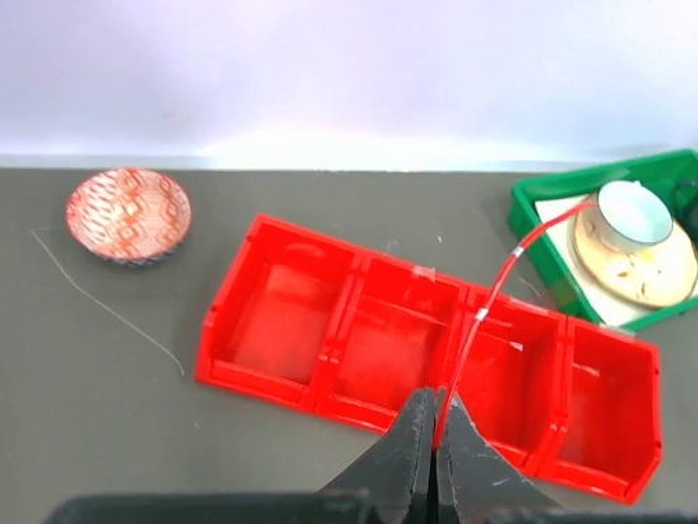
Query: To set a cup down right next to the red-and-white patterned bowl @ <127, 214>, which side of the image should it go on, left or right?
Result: Left.
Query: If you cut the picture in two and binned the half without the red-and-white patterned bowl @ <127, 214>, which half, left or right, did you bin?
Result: Right.
